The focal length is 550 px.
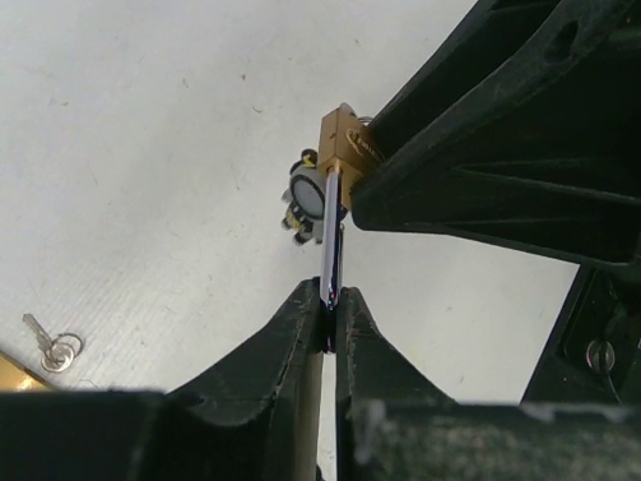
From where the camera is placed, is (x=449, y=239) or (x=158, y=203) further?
(x=449, y=239)

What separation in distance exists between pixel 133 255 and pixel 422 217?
0.288 m

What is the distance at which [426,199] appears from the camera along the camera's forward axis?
6.01 inches

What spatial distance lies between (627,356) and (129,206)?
1.454 ft

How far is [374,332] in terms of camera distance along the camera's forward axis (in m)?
0.105

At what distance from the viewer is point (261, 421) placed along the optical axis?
61 mm

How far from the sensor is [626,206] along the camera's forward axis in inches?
5.25

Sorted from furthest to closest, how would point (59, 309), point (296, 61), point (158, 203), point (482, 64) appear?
point (296, 61) → point (158, 203) → point (59, 309) → point (482, 64)

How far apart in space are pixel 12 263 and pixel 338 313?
0.329m

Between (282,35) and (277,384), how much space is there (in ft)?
1.382

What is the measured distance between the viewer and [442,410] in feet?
0.108

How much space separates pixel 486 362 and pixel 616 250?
332 millimetres

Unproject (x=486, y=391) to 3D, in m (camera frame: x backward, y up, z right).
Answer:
(-0.447, -0.123, 0.136)

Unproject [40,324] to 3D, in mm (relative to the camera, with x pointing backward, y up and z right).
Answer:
(-373, -55, -184)

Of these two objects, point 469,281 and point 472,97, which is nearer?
point 472,97

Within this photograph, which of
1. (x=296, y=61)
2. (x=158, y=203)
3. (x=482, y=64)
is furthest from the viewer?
(x=296, y=61)

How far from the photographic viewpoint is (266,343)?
10.0 centimetres

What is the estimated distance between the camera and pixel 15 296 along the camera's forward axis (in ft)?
1.224

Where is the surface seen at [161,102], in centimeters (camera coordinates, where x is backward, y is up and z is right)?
(-42.0, 10.4, -11.9)

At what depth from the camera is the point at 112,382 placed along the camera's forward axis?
377 mm

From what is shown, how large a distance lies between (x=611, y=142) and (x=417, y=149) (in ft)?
0.154

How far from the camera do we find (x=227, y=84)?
1.432 feet

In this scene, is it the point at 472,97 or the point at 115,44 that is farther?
the point at 115,44
